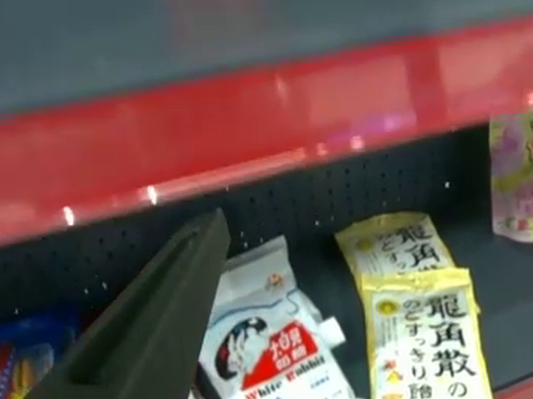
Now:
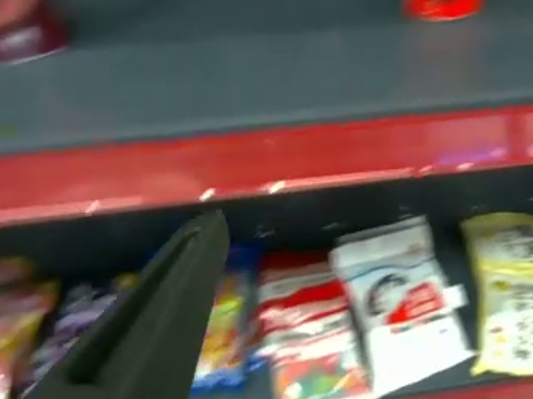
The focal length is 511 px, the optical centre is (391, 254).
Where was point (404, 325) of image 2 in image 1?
[270, 383]
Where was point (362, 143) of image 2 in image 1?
[13, 164]
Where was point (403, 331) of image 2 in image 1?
[268, 392]
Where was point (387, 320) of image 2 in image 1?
[247, 382]
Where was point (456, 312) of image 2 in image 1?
[332, 354]
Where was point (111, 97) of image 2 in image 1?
out of view
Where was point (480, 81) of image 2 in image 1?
[233, 31]
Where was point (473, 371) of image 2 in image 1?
out of view
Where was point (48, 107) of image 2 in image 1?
out of view
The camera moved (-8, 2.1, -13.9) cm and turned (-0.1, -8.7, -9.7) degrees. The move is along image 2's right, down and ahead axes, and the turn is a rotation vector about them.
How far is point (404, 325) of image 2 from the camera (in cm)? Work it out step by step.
Match in image 1: (270, 383)
Lens distortion: small
With the camera's turn undone = (270, 383) rotated by (0.1, 8.7, 9.7) degrees = (330, 363)
Parallax in x = 330 - 404 = -74 px
Pixels from centre = 330 - 391 = -61 px
Depth = (focal length * move right - pixels from centre * move ahead) / parallax = (511 * (-8) - (-61) * (-13.9)) / (-74) = (-4088 - 847.9) / (-74) = -4935.9 / (-74) = 66.7 cm
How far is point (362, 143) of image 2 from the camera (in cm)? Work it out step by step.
Match in image 1: (13, 164)
Lens distortion: small
With the camera's turn undone = (13, 164) rotated by (0.1, 8.7, 9.7) degrees = (139, 120)
Parallax in x = 139 - 362 = -223 px
Pixels from centre = 139 - 391 = -252 px
Depth = (focal length * move right - pixels from centre * move ahead) / parallax = (511 * (-8) - (-252) * (-13.9)) / (-223) = (-4088 - 3502.8) / (-223) = -7590.8 / (-223) = 34.0 cm
